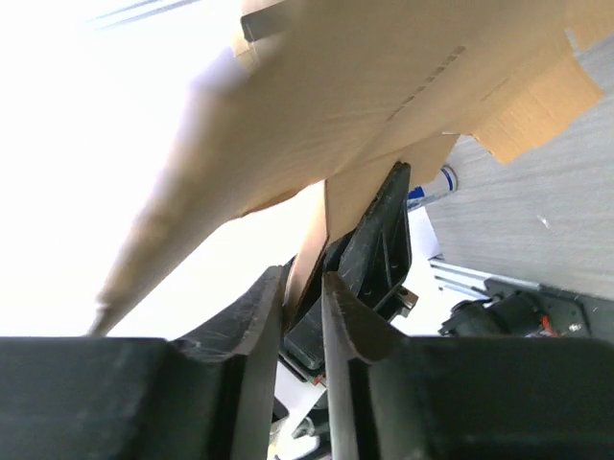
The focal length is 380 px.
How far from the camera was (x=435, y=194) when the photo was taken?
24.81 inches

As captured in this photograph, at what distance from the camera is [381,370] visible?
4.5cm

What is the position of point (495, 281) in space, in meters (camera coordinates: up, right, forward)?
(-0.088, 0.320, 0.638)

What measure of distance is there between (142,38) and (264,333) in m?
0.84

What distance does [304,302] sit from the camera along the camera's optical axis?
8.64 inches

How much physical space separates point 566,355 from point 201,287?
785mm

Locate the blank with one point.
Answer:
(365, 86)

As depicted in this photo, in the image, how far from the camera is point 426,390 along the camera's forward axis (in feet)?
0.11

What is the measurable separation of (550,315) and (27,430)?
2.064ft

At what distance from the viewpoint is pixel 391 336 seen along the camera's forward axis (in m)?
0.08

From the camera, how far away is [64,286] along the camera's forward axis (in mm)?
634

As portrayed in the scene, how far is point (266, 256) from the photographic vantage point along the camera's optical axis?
0.80 m

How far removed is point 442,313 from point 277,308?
0.86 meters

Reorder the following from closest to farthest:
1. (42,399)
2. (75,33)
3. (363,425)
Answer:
(42,399), (363,425), (75,33)

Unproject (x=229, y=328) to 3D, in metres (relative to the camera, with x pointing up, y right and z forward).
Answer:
(-0.022, -0.018, 0.085)

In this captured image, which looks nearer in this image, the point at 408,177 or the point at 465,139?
the point at 408,177

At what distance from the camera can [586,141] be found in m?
0.39

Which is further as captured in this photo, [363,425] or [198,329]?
[198,329]
